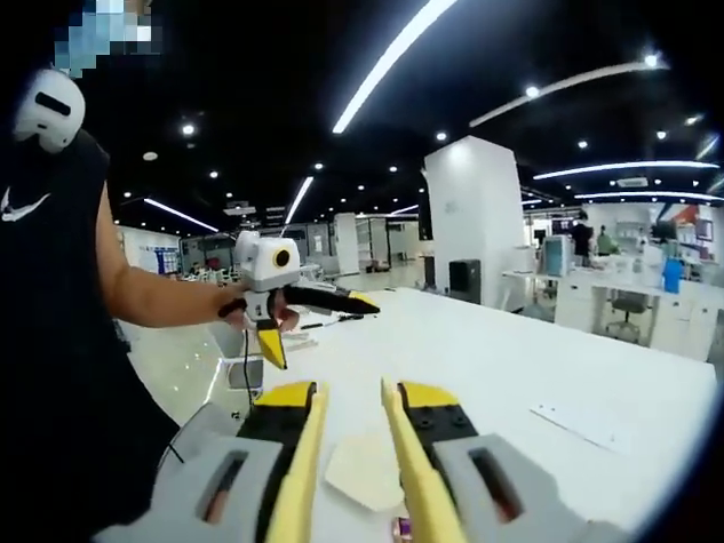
<question>Find how much deeper the point at [410, 199] is than the point at [279, 167] in this image. Give it in centimetres. Number only.</question>
<answer>181</answer>
<question>depth check: the point at [187, 232] vs the point at [358, 404], which is farther</question>
<answer>point at [187, 232]</answer>
<question>Let me know the depth of the point at [512, 328]. Give it in centimetres. Number only.</question>
<answer>90</answer>
<question>Tell me the distance between the camera and the point at [452, 418]. Give it in centimetres. Number only.</question>
<answer>7</answer>
<question>Could you tell me how far apart the point at [187, 232] and the point at [348, 210] really are? Give it in centimetres. Number only.</question>
<answer>467</answer>
<question>What distance is the point at [348, 210] from the camera at? Give it in centimetres. Number only.</question>
<answer>588</answer>
